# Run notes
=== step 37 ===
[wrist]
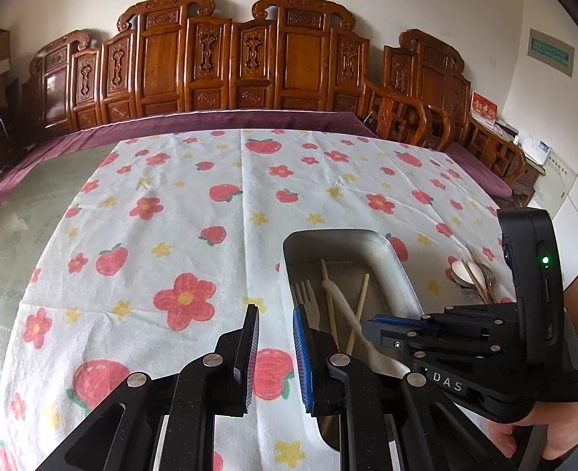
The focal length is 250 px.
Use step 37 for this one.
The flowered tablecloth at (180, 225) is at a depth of 0.318 metres.
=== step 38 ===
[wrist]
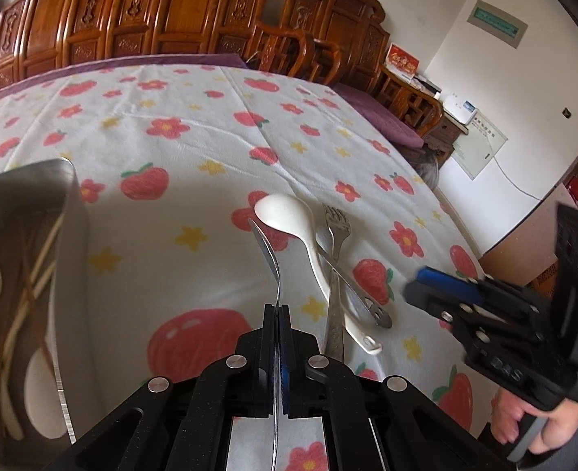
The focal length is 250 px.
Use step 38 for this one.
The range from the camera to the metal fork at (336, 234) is 0.233 metres.
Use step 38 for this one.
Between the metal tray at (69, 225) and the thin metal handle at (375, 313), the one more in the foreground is the metal tray.
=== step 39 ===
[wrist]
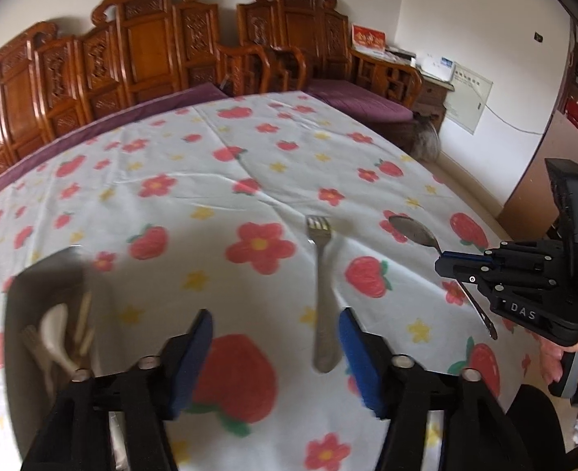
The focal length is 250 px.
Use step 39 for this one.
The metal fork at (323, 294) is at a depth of 0.224 metres.
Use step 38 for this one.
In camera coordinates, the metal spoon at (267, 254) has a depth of 0.203 metres.
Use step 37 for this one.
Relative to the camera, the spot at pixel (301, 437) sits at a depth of 0.158 metres.
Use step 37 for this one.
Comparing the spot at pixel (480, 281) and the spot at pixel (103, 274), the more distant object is the spot at pixel (480, 281).
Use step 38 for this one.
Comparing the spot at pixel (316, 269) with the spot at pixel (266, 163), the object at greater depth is the spot at pixel (266, 163).
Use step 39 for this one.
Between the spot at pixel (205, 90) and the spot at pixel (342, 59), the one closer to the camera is the spot at pixel (205, 90).
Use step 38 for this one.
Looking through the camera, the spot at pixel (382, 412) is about 0.059 metres away.
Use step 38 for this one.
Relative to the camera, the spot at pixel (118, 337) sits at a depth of 0.121 metres.
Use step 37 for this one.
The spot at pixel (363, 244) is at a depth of 0.278 metres.
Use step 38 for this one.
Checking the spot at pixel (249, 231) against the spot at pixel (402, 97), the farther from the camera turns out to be the spot at pixel (402, 97).
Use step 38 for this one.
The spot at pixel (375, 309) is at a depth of 0.204 metres.
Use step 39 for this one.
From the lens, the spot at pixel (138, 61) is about 0.775 metres away.
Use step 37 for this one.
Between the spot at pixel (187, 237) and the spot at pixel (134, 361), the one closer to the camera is the spot at pixel (134, 361).
